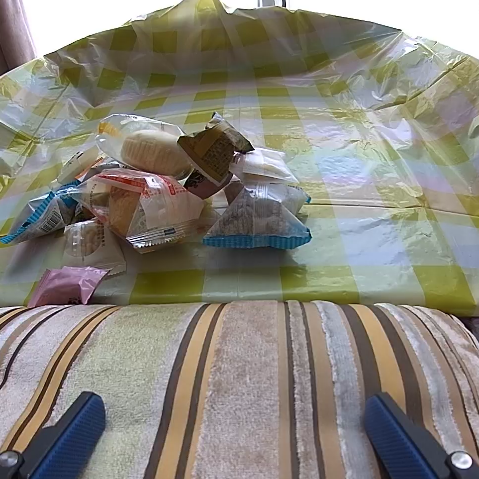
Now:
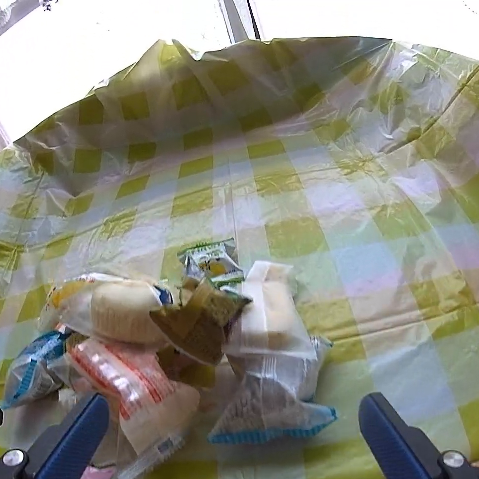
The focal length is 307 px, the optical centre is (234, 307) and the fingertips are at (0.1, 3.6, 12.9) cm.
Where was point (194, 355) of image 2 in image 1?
[206, 172]
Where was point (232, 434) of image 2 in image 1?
[224, 237]
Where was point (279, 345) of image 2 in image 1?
[272, 172]
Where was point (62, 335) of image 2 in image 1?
[80, 182]
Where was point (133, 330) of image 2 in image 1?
[157, 159]
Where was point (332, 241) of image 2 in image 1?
[317, 151]
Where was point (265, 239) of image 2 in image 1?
[263, 141]
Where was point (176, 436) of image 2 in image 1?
[179, 228]
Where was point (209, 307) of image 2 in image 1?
[227, 133]
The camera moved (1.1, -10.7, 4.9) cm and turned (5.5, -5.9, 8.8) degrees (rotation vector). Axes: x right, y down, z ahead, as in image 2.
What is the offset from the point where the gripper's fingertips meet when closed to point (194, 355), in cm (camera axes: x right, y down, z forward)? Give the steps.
Same point in image 1: (206, 172)
Lens distortion: too large to triangulate
Depth by eye ≈ 17.8 cm
Right of the camera = (x - centre x) × depth / focal length = (194 - 234) × 17.8 / 307 = -2.3 cm
Down from the camera = (y - centre y) × depth / focal length = (355 - 307) × 17.8 / 307 = 2.8 cm
Offset = (right, down, depth) - fingertips = (-2.3, 2.8, 17.8) - (0.1, 3.6, 12.9) = (-2.4, -0.8, 4.9) cm
Between the fingers? no
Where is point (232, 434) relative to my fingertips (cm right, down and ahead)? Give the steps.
Same point in image 1: (224, 237)
Lens distortion: small
Corrected for the turn = (224, 237) rotated by (-5.5, 5.9, -8.8) degrees = (247, 267)
Shift in y = 267 - 434 = -167 px
Pixels from centre = 267 - 307 = -40 px
Depth = (focal length × move down - pixels from centre × move ahead) / shift = (307 × (-10.7) - (-40) × 4.9) / (-167) = (-3284.9 - (-196)) / (-167) = -3088.9 / (-167) = 18.5 cm
Right of the camera ≈ -0.1 cm
Down from the camera ≈ 8.1 cm
Offset = (right, down, depth) - fingertips = (-0.1, 8.1, 18.5) - (0.1, 3.6, 12.9) = (-0.2, 4.5, 5.6) cm
Between the fingers? no
